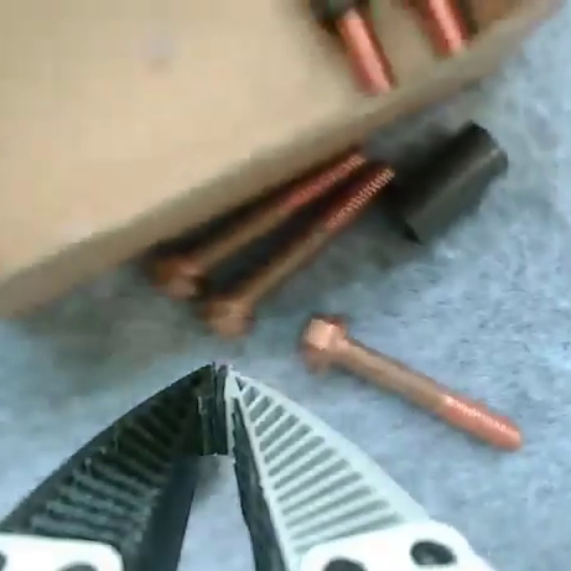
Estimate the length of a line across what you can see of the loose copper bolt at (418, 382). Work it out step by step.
Real span ≈ 7.0 cm
Edge pixels: (304, 333), (513, 423)
Span in pixels = √((513 − 304)² + (423 − 333)²) = 228 px
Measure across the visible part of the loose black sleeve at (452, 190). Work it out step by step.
Real span ≈ 2.1 cm
Edge pixels: (426, 156), (468, 211)
Span in pixels = √((468 − 426)² + (211 − 156)²) = 69 px
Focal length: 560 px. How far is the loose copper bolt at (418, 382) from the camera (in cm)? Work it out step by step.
Distance = focal length × real span / span in pixels = 560 × 7.0 / 228 = 17.2 cm
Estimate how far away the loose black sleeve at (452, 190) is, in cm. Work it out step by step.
Distance = focal length × real span / span in pixels = 560 × 2.1 / 69 = 17.0 cm
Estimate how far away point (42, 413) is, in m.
0.188
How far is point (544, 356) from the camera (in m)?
0.173
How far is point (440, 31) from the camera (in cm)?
15.8
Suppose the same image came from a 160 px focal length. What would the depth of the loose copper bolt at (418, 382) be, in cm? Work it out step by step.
Distance = focal length × real span / span in pixels = 160 × 7.0 / 228 = 4.9 cm
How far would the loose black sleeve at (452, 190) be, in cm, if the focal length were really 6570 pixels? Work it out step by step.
Distance = focal length × real span / span in pixels = 6570 × 2.1 / 69 = 200.0 cm
